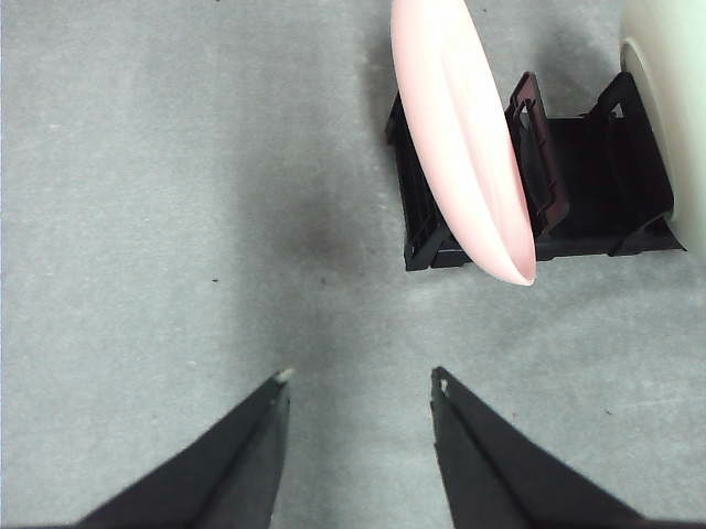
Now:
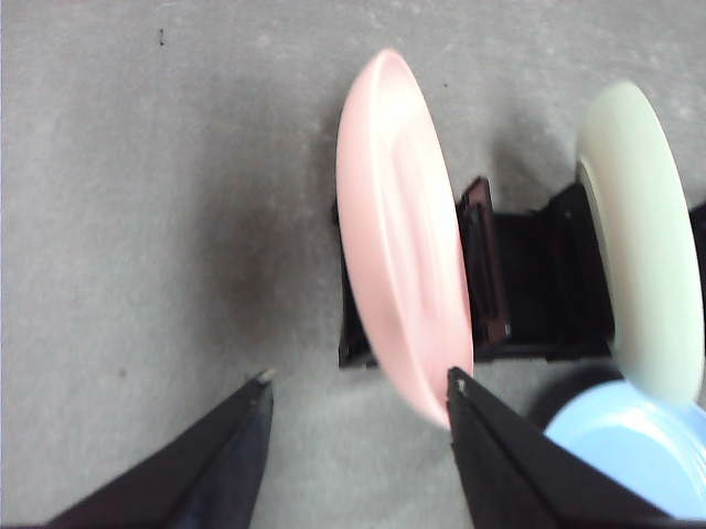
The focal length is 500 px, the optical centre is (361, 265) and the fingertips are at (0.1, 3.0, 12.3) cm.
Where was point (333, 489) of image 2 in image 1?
[412, 373]
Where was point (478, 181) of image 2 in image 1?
[526, 77]
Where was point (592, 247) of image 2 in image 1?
[647, 134]
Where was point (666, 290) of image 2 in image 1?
out of view
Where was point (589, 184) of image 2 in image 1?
[637, 64]
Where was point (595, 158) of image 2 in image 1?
[640, 31]
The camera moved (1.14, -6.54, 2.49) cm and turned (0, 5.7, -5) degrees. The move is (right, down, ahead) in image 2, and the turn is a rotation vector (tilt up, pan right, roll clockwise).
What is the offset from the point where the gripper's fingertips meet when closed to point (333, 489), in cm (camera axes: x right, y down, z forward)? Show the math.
Same point in image 1: (412, 373)
Lens distortion: small
Corrected for the turn = (412, 373) rotated by (0, -5.7, 5) degrees = (353, 374)
Shift in y = 374 - 489 = -115 px
Pixels from centre = 374 - 265 = 109 px
Depth = (focal length * move down - pixels from centre * move ahead) / shift = (500 * (-6.54) - 109 * 2.49) / (-115) = (-3270 - 271.41) / (-115) = -3541.41 / (-115) = 30.8 cm
Right of the camera = (x - centre x) * depth / focal length = (333 - 361) * 30.8 / 500 = -1.7 cm
Down from the camera = (y - centre y) * depth / focal length = (489 - 265) * 30.8 / 500 = 13.8 cm
Offset = (right, down, depth) - fingertips = (-1.7, 13.8, 30.8) - (0.1, 3.0, 12.3) = (-1.8, 10.8, 18.5) cm
Between the fingers? no
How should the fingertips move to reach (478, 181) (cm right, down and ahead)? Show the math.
Same point in image 1: (526, 77)
Lens distortion: small
Corrected for the turn = (526, 77) rotated by (0, -5.7, 5) degrees = (488, 95)
Shift in y = 95 - 181 = -86 px
Pixels from centre = 95 - 265 = -170 px
Depth = (focal length * move down - pixels from centre * move ahead) / shift = (500 * (-6.54) - (-170) * 2.49) / (-86) = (-3270 - (-423.3)) / (-86) = -2846.7 / (-86) = 33.1 cm
Right of the camera = (x - centre x) * depth / focal length = (478 - 361) * 33.1 / 500 = 7.7 cm
Down from the camera = (y - centre y) * depth / focal length = (181 - 265) * 33.1 / 500 = -5.6 cm
Offset = (right, down, depth) - fingertips = (7.7, -5.6, 33.1) - (0.1, 3.0, 12.3) = (7.6, -8.6, 20.8) cm
Between the fingers? no
